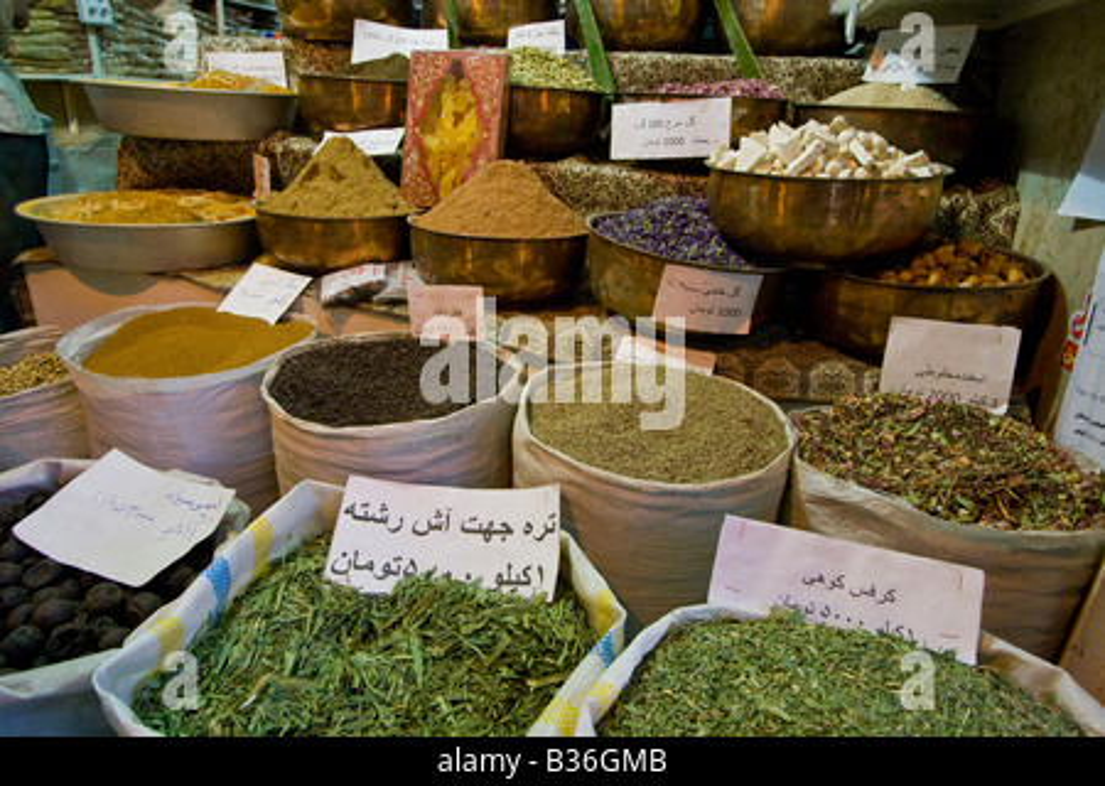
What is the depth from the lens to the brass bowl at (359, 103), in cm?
190.5
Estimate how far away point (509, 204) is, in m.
1.49
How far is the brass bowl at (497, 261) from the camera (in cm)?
143.1
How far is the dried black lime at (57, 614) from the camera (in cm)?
93.3
